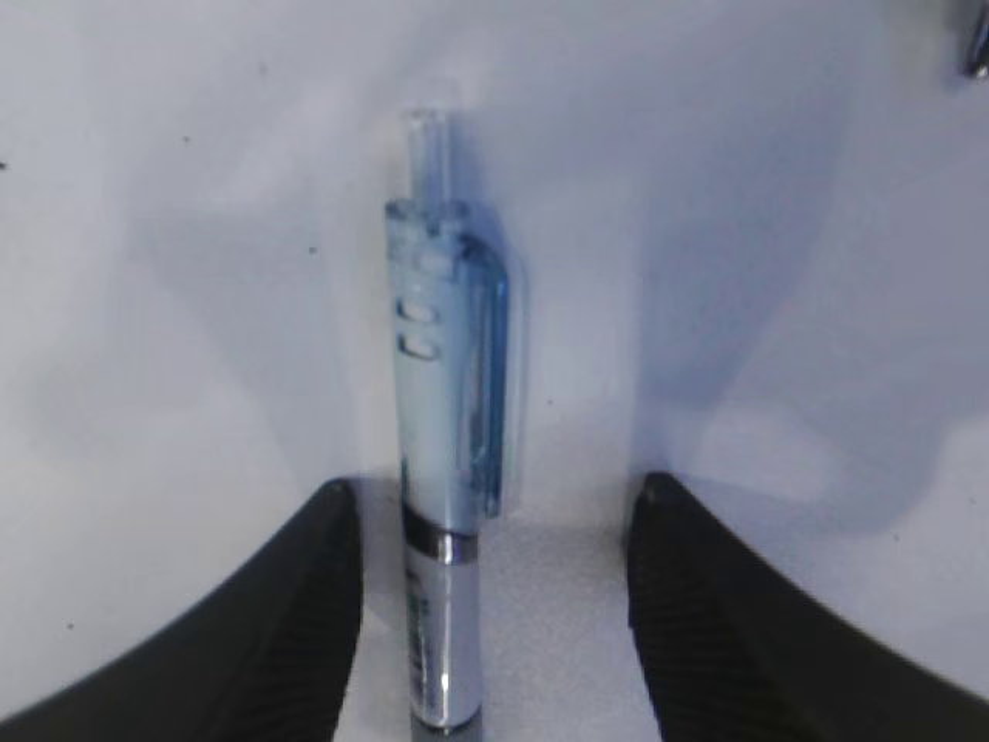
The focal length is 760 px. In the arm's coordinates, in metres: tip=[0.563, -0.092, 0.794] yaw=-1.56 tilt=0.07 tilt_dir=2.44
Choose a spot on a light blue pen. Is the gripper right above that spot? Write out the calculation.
Light blue pen: pixel (448, 277)
Going straight down, the gripper lands at: (490, 500)
Gap right in the image ≈ -0.006 m
Gap up in the image ≈ 0.041 m
Image right, in the arm's axes = (cos(yaw), sin(yaw)) = (cos(-1.56), sin(-1.56)) = (0.011, -1.000)
Image up, in the arm's axes = (-sin(yaw), cos(yaw)) = (1.000, 0.011)
Move = gap right × image right + gap up × image up = -0.006 × (0.011, -1.000) + 0.041 × (1.000, 0.011) = (0.041, 0.006) m
New position = tip + move = (0.563, -0.092) + (0.041, 0.006) = (0.604, -0.086) m
Length of the move = √(0.041² + 0.006²) = 0.041 m
Lined up (within 0.02 m)? 0.041 ≥ 0.02, so no
